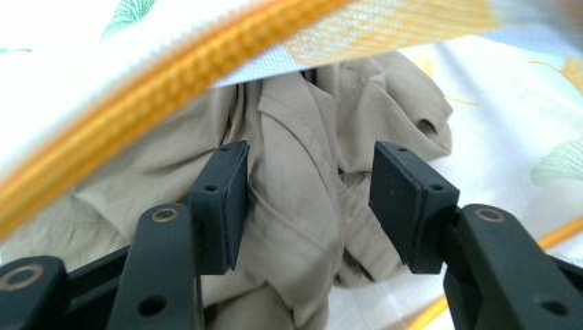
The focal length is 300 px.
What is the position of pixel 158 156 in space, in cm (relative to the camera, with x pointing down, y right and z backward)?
(-0.3, -4.9, -11.1)

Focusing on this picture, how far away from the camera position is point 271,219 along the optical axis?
9.6 centimetres

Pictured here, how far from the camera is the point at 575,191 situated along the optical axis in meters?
0.199

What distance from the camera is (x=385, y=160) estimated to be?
93 mm

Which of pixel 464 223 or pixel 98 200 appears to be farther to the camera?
pixel 98 200

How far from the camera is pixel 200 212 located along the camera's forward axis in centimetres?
7.3

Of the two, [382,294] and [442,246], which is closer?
[442,246]

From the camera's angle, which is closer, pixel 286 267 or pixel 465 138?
pixel 286 267

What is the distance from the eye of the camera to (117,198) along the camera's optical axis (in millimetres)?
113

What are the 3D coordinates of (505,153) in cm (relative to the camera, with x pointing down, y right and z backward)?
(-0.8, 14.8, -20.5)

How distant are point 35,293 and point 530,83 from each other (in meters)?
0.322

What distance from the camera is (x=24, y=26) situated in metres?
0.205

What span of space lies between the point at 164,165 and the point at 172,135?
12 millimetres

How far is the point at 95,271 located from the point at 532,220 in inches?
8.95

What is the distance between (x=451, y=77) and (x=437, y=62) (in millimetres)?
17

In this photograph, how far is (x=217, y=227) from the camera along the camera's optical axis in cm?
7.4

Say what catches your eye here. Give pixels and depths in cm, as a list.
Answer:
- khaki garment (303, 165): 10.1 cm

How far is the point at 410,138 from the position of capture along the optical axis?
0.142 meters
